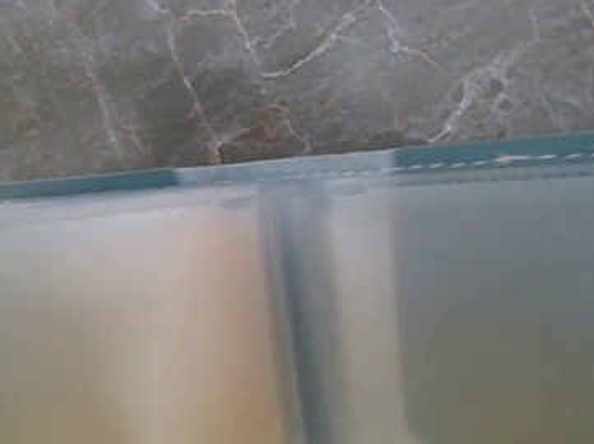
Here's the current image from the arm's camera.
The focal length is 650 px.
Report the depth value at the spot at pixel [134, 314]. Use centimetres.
Around 10.8 cm

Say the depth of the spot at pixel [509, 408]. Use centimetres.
Around 8.3 cm

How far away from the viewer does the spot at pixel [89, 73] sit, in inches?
Around 5.1 in

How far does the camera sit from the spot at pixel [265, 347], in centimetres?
Around 10.0 cm

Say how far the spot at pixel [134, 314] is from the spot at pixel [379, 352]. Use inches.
Around 1.6 in

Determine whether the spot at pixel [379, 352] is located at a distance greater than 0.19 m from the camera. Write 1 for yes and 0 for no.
0

